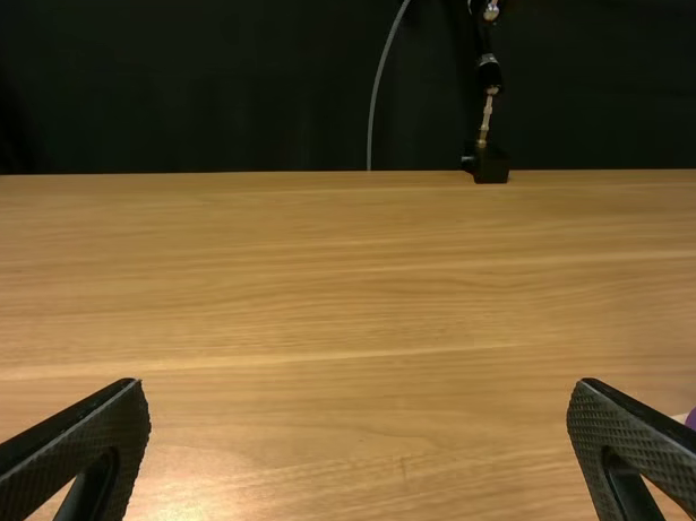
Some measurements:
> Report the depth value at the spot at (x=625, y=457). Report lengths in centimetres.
6.6 cm
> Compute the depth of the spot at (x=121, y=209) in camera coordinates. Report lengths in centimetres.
49.4 cm
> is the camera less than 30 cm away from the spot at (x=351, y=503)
yes
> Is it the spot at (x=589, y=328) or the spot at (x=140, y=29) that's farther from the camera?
the spot at (x=140, y=29)
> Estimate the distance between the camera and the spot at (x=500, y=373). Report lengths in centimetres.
30.8 cm
